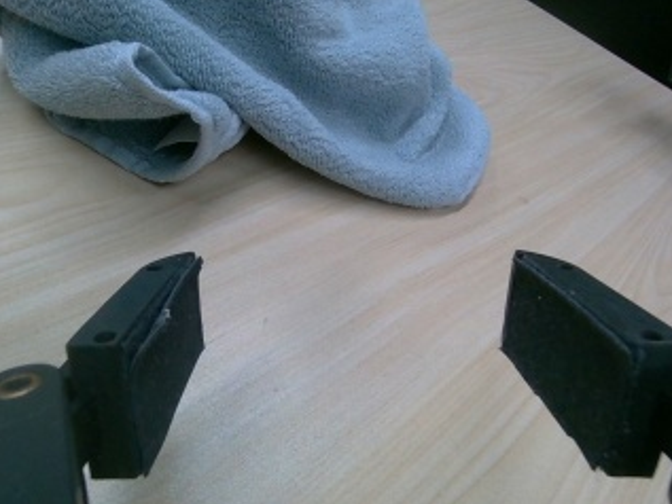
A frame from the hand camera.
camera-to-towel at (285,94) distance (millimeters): 194
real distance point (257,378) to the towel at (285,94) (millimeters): 117
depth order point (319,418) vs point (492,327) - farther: point (492,327)
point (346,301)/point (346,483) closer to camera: point (346,483)
